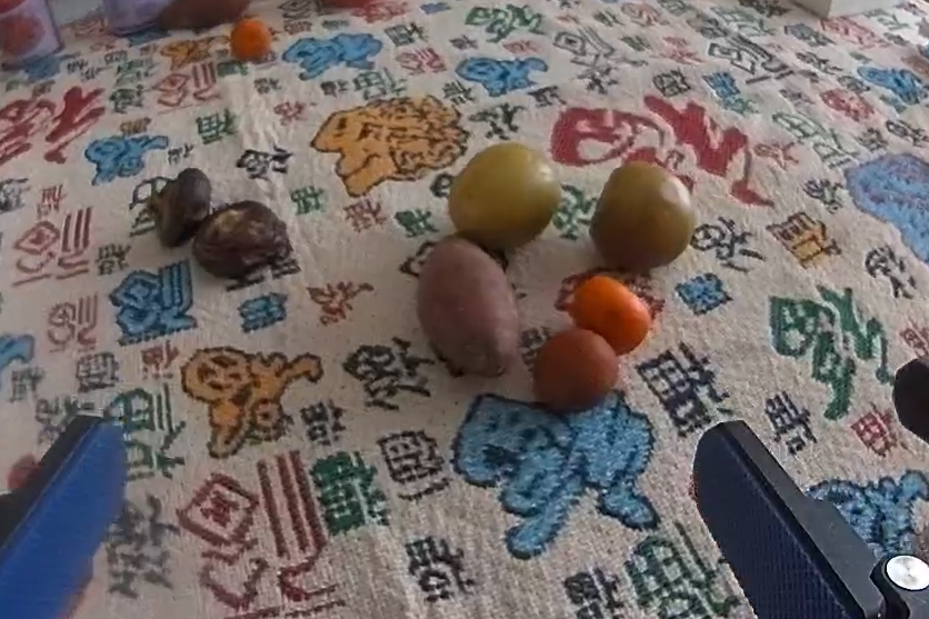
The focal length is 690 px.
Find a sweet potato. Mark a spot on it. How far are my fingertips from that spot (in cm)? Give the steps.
Where the fingertips would meet: at (403, 407), depth: about 13.1 cm
Sweet potato: at (467, 307), depth: about 25.4 cm
Ahead = object depth - fingertip depth = 25.4 - 13.1 = 12.3 cm
Right of the fingertips: about 2.3 cm
Down from the fingertips: about -0.5 cm
Distance = sqrt(ahead^2 + right^2 + down^2) = sqrt(12.3^2 + 2.3^2 + (-0.5)^2) = 12.5 cm
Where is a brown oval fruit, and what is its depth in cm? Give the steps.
Pixel: (578, 367)
Opposite edges: (532, 370), (618, 370)
Span in the image = 618 - 532 = 86 px
True span: about 3.2 cm
Depth = focal length * true span / span in the image = 690 * 3.2 / 86 = 25.7 cm
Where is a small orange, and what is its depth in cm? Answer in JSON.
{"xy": [602, 307], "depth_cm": 25.6}
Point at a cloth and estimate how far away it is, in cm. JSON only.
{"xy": [373, 582], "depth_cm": 20.7}
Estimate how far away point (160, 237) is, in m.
0.34
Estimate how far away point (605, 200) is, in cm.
29.1
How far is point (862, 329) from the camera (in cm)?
26.0
